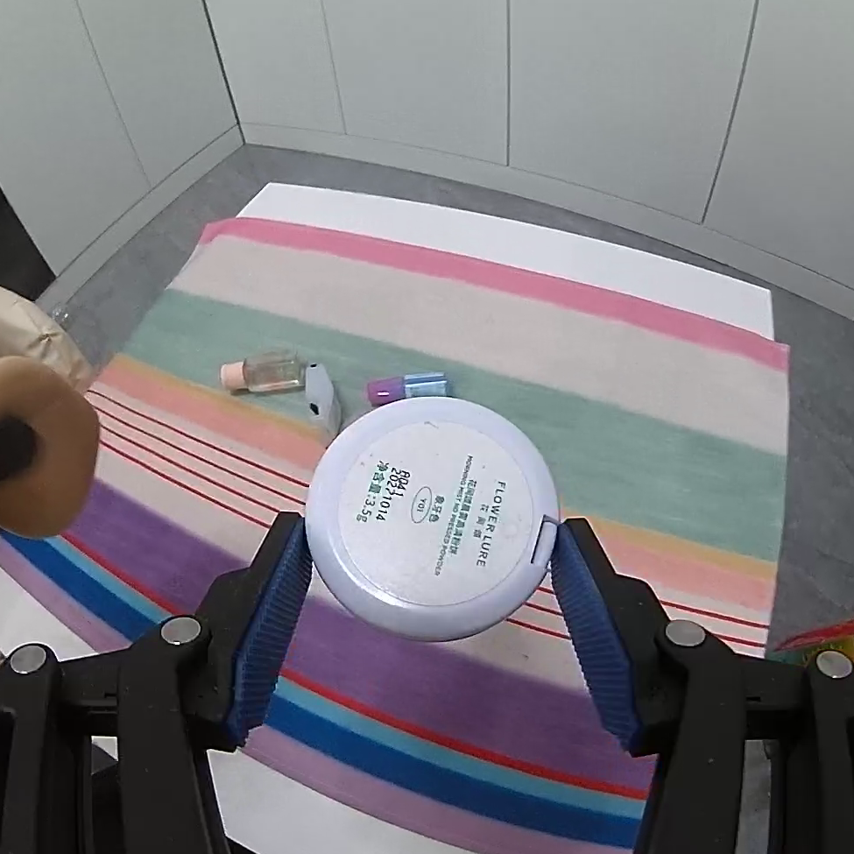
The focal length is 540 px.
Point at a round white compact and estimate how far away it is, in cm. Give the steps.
Pixel: (431, 502)
Endpoints: (309, 487), (552, 548)
Size in pixels = √((552 − 309)² + (548 − 487)²) = 251 px
Real size ≈ 5.5 cm
Depth = focal length × real size ÷ size in pixels = 540 × 5.5 ÷ 251 = 11.8 cm
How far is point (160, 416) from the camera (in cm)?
39.1
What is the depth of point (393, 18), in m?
0.990
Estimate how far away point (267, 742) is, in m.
0.254
